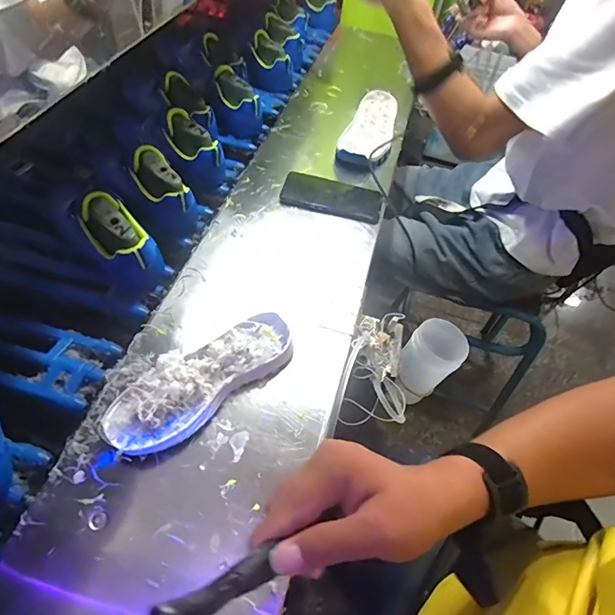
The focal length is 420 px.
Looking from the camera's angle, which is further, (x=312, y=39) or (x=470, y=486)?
(x=312, y=39)

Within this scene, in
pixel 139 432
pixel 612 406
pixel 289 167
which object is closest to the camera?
pixel 612 406

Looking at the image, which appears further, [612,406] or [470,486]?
[612,406]

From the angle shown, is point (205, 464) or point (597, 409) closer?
point (597, 409)

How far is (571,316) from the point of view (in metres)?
1.512

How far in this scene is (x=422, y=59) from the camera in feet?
2.016

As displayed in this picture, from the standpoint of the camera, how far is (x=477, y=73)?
1.134m

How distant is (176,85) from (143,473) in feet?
2.176

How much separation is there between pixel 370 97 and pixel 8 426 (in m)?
0.838

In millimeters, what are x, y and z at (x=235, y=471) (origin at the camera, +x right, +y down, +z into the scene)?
(-71, 161, 416)

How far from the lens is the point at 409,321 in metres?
1.462

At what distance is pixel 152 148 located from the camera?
0.611 meters

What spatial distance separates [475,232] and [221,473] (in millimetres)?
640

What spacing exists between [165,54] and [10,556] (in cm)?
92.8

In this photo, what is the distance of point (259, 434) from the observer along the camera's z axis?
1.441 feet

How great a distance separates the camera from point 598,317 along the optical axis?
149.8 cm

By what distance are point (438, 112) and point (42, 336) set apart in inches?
24.95

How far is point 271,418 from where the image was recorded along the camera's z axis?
1.492 feet

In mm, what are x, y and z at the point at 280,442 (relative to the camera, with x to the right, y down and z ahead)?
(-28, 139, 437)

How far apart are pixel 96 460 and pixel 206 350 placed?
0.150m

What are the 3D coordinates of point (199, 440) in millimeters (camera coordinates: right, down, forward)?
(-110, 135, 433)

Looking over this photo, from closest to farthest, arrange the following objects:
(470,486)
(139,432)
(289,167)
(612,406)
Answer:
(470,486), (612,406), (139,432), (289,167)

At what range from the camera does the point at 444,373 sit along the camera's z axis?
0.558 m
